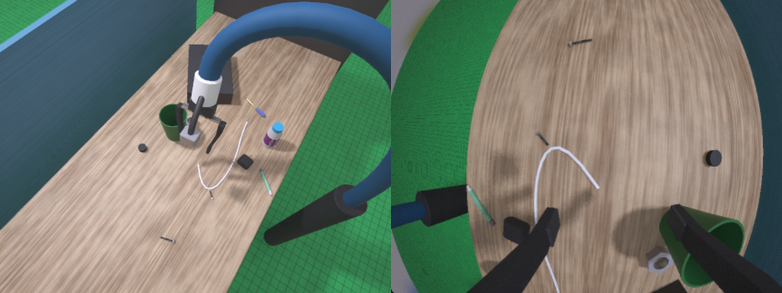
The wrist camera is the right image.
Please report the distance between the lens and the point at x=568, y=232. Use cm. 20.7
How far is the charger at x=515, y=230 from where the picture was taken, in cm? 18.8
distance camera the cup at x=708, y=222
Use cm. 10.4
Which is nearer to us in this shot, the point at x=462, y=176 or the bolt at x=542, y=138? bolt at x=542, y=138
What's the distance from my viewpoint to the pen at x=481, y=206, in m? 0.215
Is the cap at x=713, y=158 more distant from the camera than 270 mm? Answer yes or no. No.
